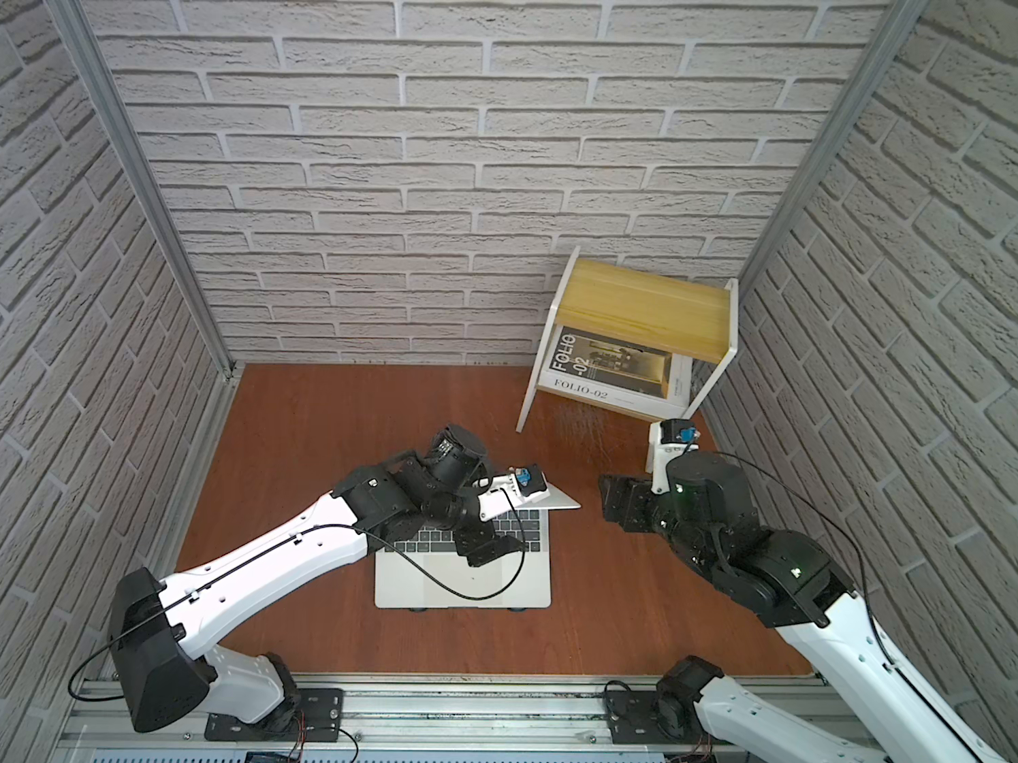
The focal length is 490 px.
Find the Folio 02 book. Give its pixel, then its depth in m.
(585, 362), 0.962 m
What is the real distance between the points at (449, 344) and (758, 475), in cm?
73.4
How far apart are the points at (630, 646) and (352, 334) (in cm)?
87.1
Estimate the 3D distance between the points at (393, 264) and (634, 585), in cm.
78.6
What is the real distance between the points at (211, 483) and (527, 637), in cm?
69.0
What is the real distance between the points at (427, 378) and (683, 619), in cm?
72.5
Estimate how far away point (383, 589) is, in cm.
85.5
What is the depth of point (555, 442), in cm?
109.5
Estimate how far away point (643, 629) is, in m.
0.84
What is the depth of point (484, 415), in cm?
113.9
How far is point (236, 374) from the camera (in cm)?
123.8
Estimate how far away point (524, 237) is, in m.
1.00
